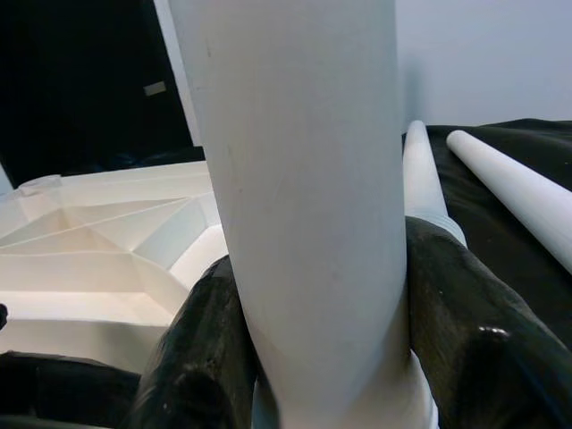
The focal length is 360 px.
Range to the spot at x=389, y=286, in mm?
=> 65
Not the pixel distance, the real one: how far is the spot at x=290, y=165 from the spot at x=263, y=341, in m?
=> 0.035
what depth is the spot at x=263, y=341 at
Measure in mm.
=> 68
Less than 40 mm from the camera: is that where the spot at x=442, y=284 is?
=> Nope.
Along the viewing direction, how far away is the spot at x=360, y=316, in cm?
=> 6.4
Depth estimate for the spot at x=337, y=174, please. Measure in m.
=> 0.057
